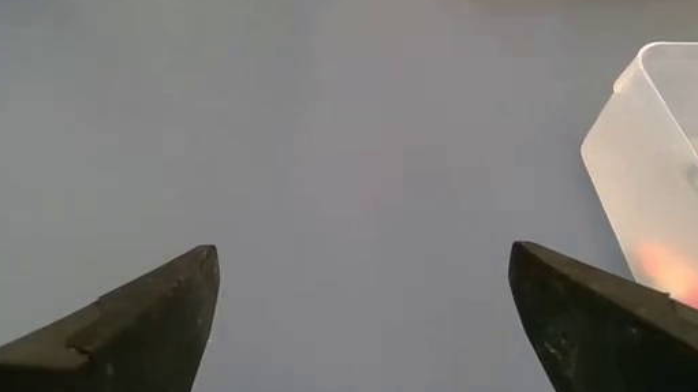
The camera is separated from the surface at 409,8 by 33 centimeters.
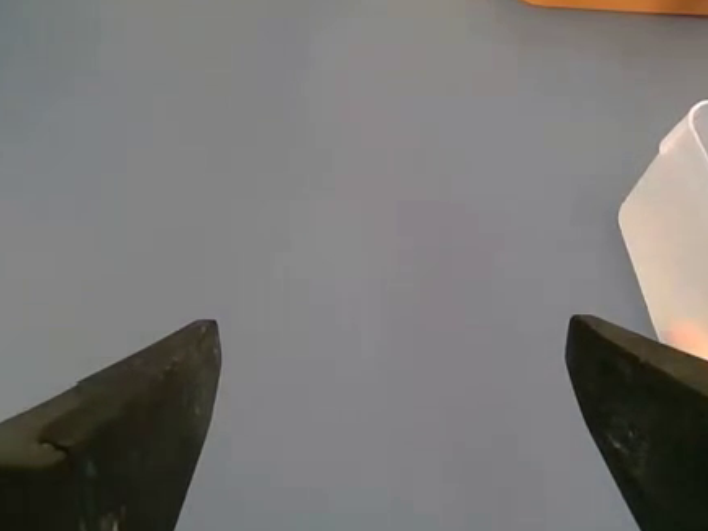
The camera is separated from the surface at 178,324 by 22 centimeters.
